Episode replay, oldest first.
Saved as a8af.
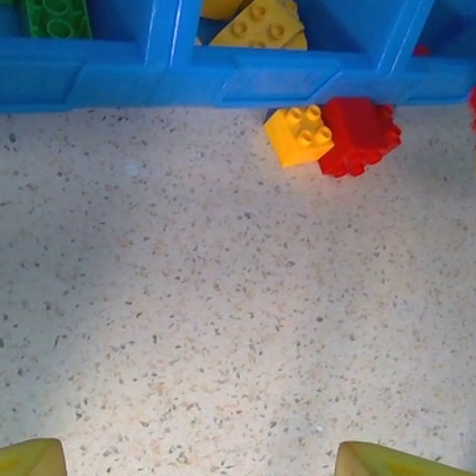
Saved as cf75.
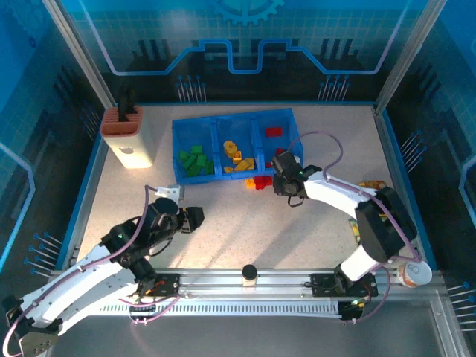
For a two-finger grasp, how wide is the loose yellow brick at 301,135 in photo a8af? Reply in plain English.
A grasp on the loose yellow brick at 301,135 in photo a8af requires a jaw opening of about 3.7 cm.
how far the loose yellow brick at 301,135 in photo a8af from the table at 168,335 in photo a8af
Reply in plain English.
The vector from the loose yellow brick at 301,135 in photo a8af to the table at 168,335 in photo a8af has a length of 15.0 cm.
